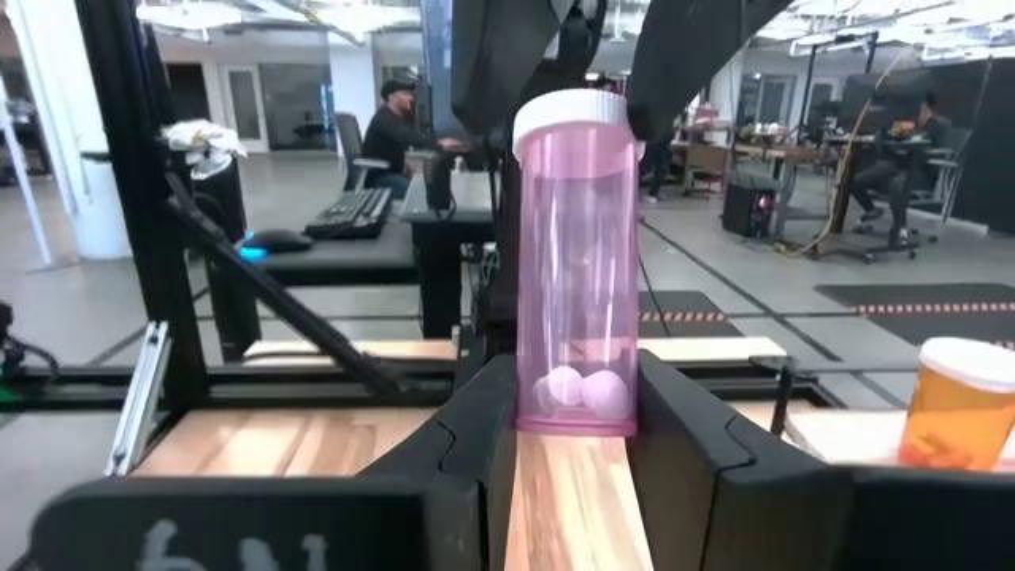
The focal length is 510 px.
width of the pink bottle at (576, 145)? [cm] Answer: 2.2 cm
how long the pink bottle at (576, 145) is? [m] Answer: 0.063 m
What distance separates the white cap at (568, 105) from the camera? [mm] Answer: 95 mm
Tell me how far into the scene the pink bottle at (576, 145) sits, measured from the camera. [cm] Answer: 9.5 cm
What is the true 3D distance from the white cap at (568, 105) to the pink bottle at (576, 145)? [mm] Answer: 8 mm
